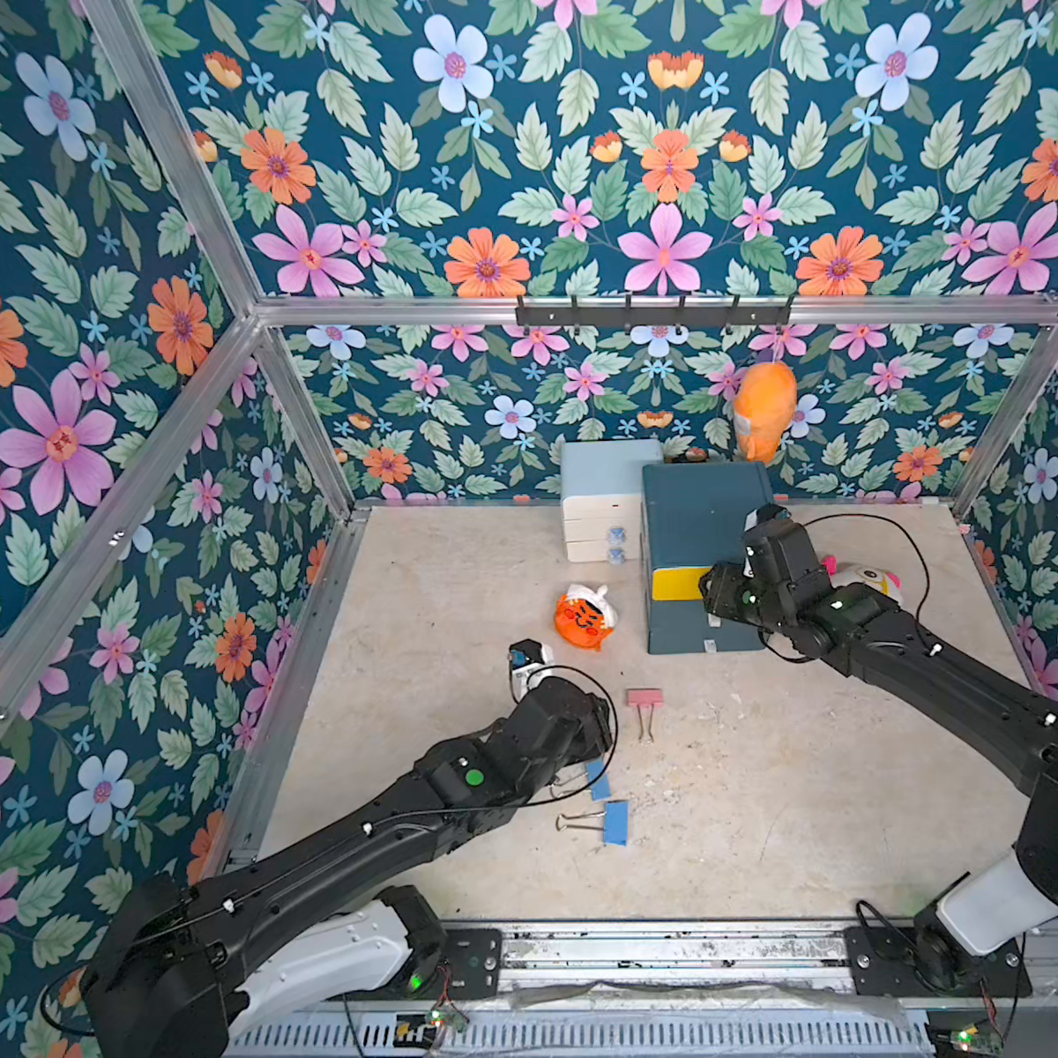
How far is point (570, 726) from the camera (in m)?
0.602
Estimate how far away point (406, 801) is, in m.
0.529
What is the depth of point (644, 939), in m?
0.777
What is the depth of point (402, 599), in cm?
110.5
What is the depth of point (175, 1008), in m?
0.385
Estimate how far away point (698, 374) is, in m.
1.058
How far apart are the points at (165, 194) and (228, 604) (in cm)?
53.7
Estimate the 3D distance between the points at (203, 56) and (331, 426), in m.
0.527
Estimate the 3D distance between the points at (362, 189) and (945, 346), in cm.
88.1
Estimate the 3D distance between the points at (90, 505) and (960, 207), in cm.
111.1
